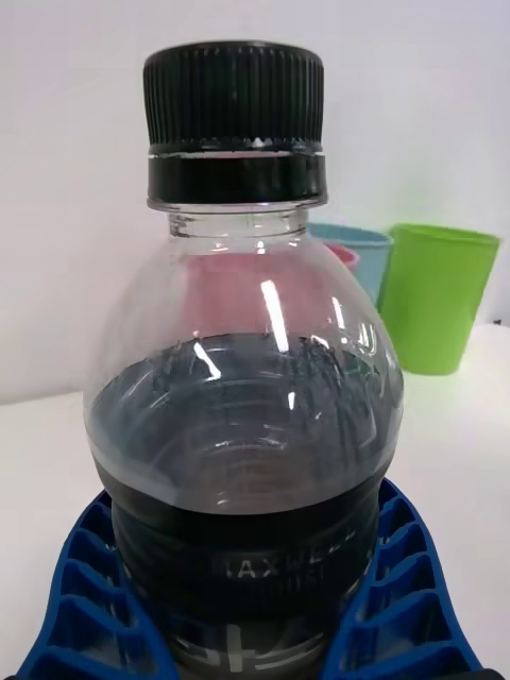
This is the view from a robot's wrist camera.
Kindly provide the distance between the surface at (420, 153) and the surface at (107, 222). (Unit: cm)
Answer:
50.2
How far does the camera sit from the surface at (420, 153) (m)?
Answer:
0.665
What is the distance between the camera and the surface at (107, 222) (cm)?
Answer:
47.8
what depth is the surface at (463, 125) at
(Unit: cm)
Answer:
68.6
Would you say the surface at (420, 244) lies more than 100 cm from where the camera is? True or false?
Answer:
false
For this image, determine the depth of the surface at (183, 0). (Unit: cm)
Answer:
42.6
